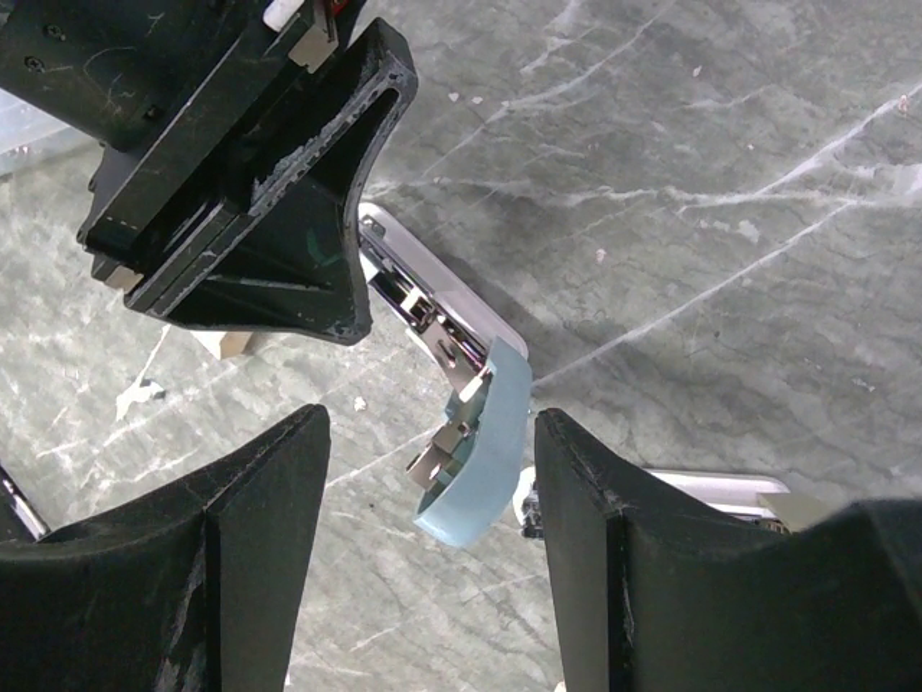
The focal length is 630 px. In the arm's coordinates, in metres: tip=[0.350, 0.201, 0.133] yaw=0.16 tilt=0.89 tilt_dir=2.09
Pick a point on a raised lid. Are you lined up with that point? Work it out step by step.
Raised lid: pixel (481, 462)
Going straight down, the gripper lands at: (498, 395)
Gap right in the picture ≈ 0.007 m (as if seen from straight overhead; perspective puts the point's pixel left of the landing spot)
Gap up in the picture ≈ -0.012 m
Picture right, in the arm's axes = (cos(yaw), sin(yaw)) = (cos(0.16), sin(0.16)) = (0.987, 0.159)
Picture up, in the arm's axes = (-sin(yaw), cos(yaw)) = (-0.159, 0.987)
Move = gap right · picture right + gap up · picture up = 0.007 · (0.987, 0.159) + (-0.012) · (-0.159, 0.987) = (0.009, -0.011) m
Target = tip + move = (0.350, 0.201) + (0.009, -0.011) = (0.359, 0.190) m
Length of the move = √(0.009² + (-0.011)²) = 0.014 m
Lined up (within 0.02 m)? 0.014 < 0.02, so yes
